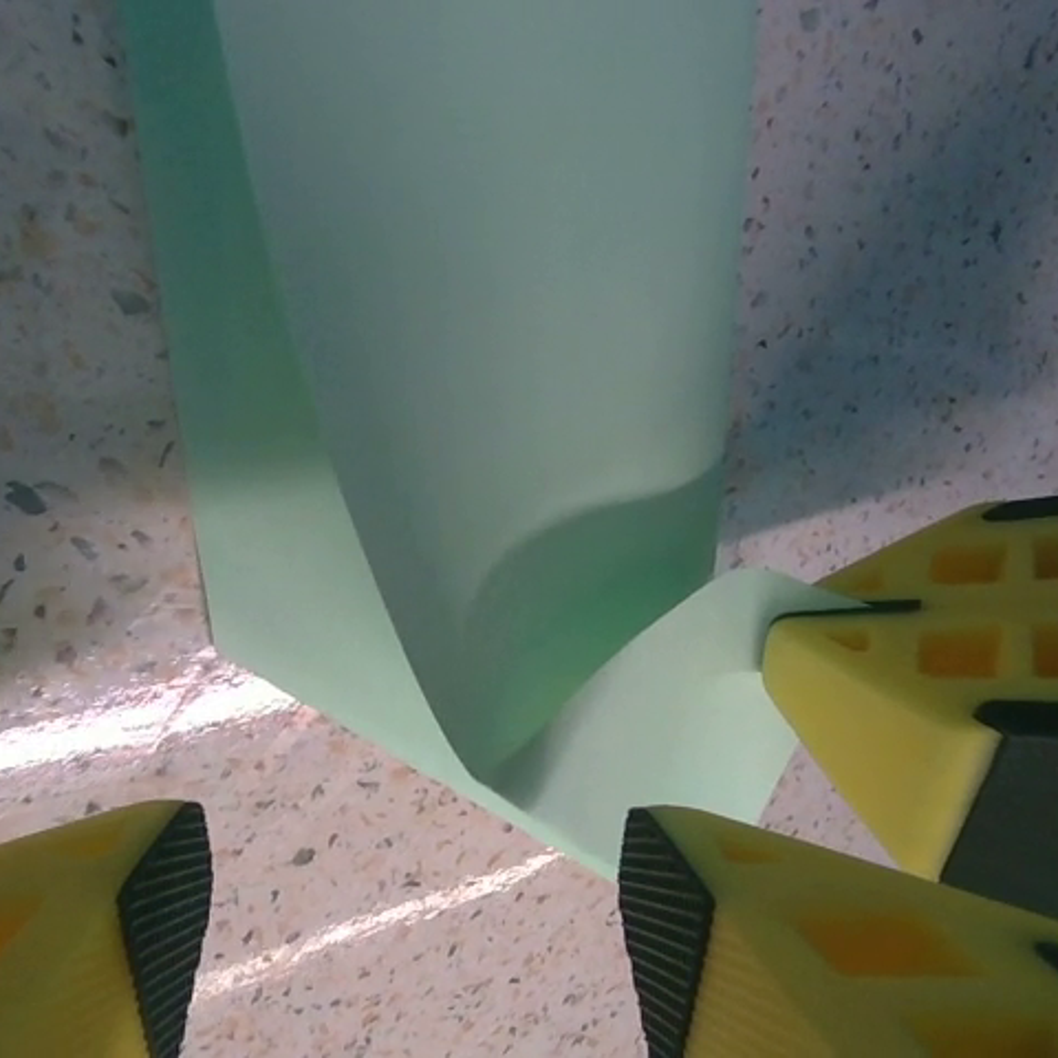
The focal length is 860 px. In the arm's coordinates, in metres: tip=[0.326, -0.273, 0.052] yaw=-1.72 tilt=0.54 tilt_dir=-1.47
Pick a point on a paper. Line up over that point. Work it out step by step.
Paper: at (470, 329)
Where the gripper would land: (288, 692)
Offset right in the picture: about 0.030 m
Offset up in the picture: about 0.049 m
Picture right, in the arm's axes = (cos(yaw), sin(yaw)) = (cos(-1.72), sin(-1.72)) = (-0.149, -0.989)
Picture up, in the arm's axes = (-sin(yaw), cos(yaw)) = (0.989, -0.149)
Move = offset right * picture right + offset up * picture up = 0.030 * (-0.149, -0.989) + 0.049 * (0.989, -0.149) = (0.044, -0.037) m
New position = tip + move = (0.326, -0.273) + (0.044, -0.037) = (0.370, -0.310) m
Length of the move = sqrt(0.044^2 + (-0.037)^2) = 0.057 m
Already lined up (within 0.02 m)? 0.057 >= 0.02, so no
